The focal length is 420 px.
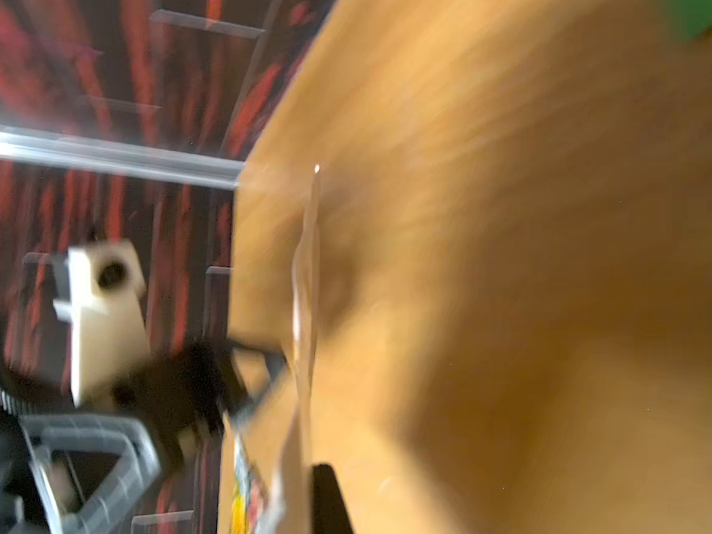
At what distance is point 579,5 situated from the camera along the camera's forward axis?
0.142m

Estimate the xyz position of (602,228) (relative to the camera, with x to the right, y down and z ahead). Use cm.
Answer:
(7.0, -1.1, 13.2)

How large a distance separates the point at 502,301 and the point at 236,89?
503 mm

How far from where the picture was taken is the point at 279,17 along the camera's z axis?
41.1 centimetres

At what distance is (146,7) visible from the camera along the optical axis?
0.379 meters

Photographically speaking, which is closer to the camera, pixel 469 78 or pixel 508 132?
pixel 508 132

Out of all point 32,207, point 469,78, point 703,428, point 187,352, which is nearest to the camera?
point 703,428

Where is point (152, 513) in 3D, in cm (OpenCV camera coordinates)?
(-39.8, 44.8, 77.3)

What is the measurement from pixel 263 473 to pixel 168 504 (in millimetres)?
471

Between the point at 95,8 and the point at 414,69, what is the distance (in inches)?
13.90

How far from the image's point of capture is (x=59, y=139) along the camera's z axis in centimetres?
70.2

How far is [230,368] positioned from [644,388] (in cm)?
21.3

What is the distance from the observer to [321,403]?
1.039 ft

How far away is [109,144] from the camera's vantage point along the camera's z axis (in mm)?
735

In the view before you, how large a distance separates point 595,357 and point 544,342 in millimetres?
17

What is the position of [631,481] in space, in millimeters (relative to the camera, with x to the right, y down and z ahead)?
(71, 52, 122)

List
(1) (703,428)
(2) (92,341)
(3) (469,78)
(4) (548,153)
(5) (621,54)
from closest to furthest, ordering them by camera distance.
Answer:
(1) (703,428) → (5) (621,54) → (4) (548,153) → (3) (469,78) → (2) (92,341)

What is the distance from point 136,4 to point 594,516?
480 millimetres

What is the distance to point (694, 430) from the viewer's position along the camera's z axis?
0.111 meters

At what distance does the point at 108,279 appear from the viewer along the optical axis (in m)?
0.222

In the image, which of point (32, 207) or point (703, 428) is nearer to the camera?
point (703, 428)

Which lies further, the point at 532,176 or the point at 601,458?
the point at 532,176

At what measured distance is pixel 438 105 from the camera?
0.681 ft
